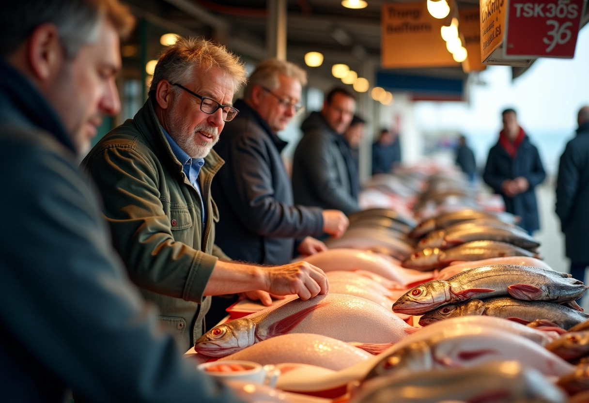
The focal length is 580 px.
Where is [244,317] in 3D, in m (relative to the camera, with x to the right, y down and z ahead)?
(-0.20, 0.47, 2.35)

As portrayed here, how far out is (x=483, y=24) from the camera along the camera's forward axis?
2.97m

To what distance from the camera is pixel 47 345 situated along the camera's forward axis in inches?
46.8

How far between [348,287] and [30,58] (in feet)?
5.64

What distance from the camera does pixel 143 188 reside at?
7.16 feet

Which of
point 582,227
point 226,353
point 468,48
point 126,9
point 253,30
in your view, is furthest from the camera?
point 253,30

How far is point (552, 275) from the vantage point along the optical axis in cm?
246

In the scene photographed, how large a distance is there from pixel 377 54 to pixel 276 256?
11.7m

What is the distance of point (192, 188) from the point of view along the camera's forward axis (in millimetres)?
2561

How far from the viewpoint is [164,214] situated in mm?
2273

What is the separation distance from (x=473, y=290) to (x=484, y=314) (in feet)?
0.40

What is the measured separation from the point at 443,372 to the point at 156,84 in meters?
1.85

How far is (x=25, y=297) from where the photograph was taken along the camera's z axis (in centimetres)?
118

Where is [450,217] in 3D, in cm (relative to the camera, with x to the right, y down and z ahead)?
(124, 12, 460)

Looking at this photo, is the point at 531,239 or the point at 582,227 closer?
the point at 531,239

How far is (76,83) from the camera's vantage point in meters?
1.34

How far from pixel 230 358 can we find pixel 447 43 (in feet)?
12.8

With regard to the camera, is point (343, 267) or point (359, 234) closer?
point (343, 267)

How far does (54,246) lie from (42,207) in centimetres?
8

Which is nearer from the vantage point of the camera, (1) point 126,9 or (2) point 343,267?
(1) point 126,9

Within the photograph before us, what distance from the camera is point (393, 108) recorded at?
27.8 m

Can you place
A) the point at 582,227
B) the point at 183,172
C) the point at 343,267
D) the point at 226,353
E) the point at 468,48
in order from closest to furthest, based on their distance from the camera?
the point at 226,353, the point at 183,172, the point at 343,267, the point at 468,48, the point at 582,227

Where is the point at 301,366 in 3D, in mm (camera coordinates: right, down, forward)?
(21, 497, 1753)
